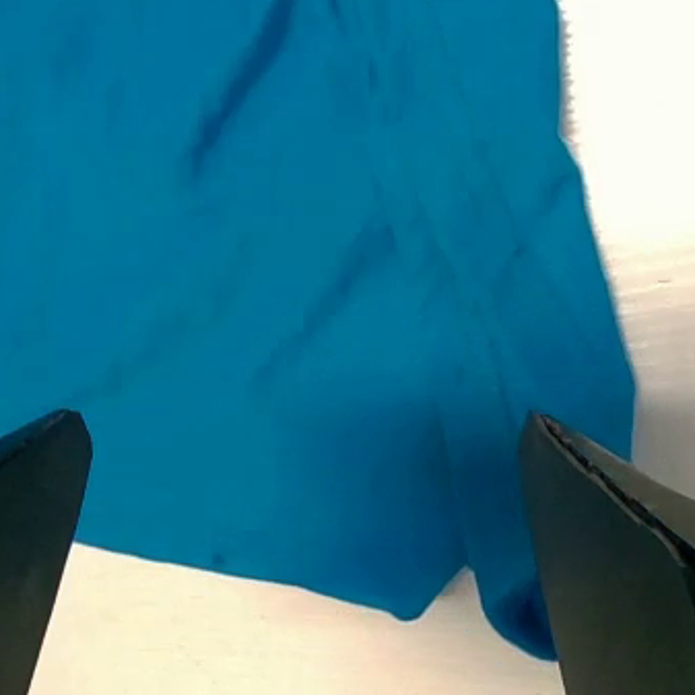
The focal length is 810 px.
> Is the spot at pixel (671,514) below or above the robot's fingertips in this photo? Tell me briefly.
The spot at pixel (671,514) appears below the robot's fingertips in the photo.
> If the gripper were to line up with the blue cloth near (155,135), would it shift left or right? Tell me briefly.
Easy: left.
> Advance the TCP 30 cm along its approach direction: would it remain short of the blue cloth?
no
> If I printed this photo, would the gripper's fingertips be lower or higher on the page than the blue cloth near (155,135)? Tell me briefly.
The gripper's fingertips are lower in the photo.
